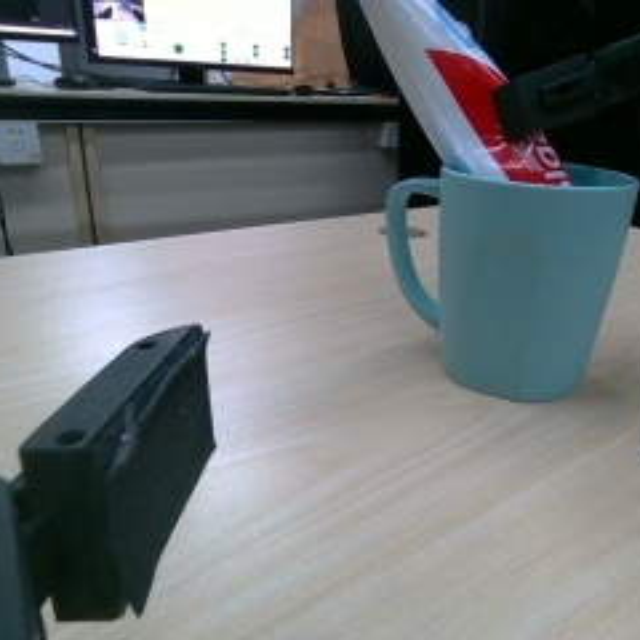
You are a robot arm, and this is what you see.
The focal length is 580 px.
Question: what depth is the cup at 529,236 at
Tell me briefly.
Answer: Maybe 23.6 cm.

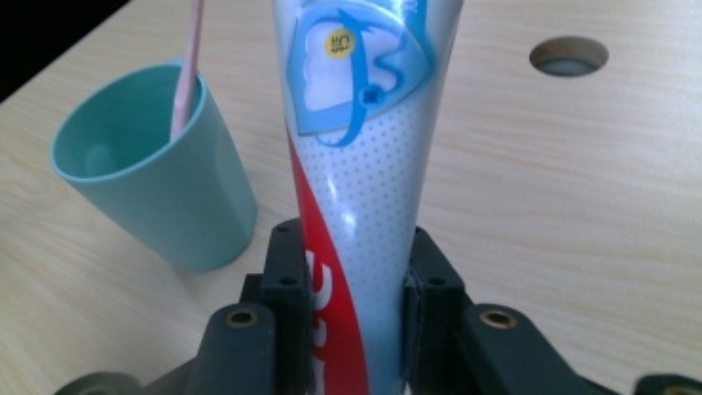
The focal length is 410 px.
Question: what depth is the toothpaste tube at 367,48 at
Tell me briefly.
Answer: Maybe 6.8 cm.

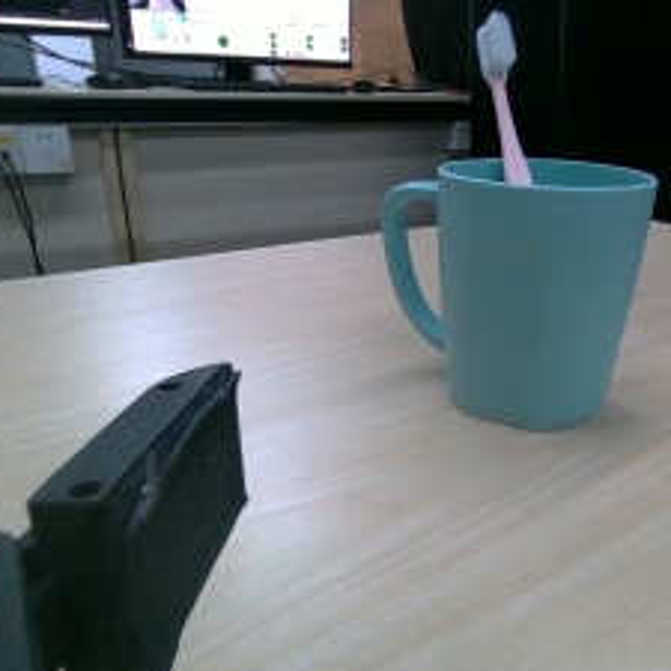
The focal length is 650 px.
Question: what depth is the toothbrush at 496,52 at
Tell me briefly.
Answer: Maybe 29.5 cm.

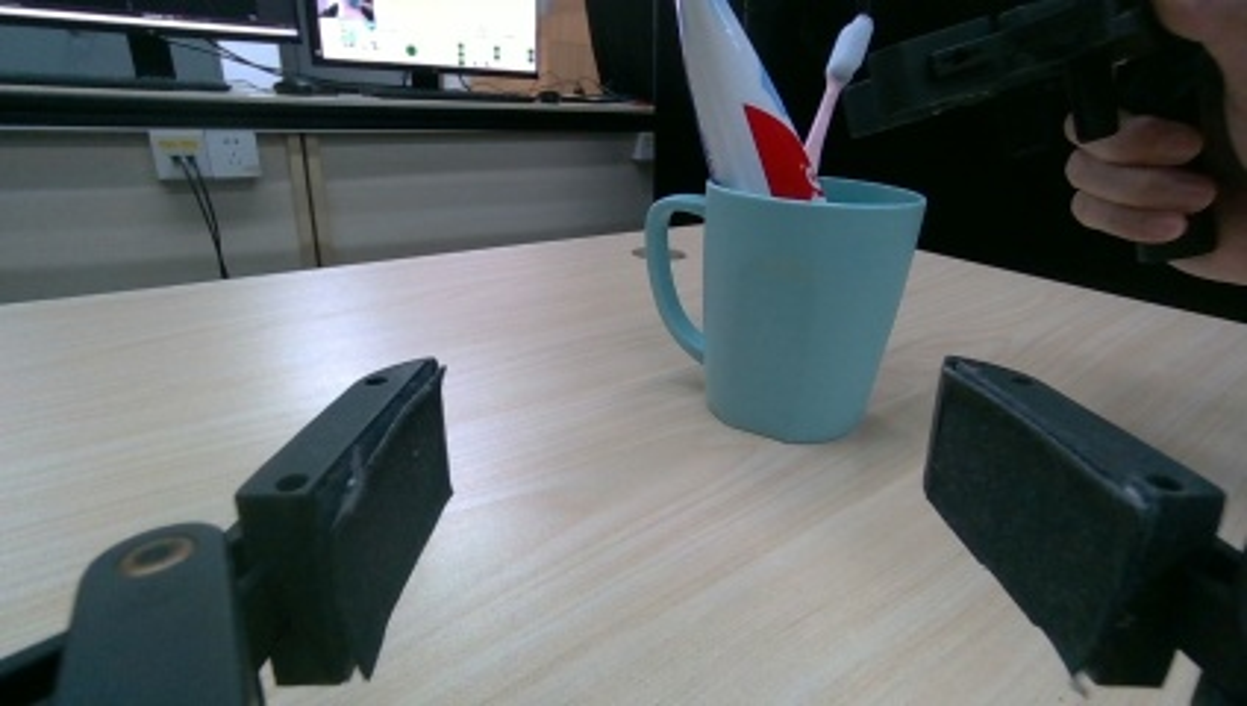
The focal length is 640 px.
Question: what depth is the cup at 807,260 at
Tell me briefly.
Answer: Maybe 23.9 cm.

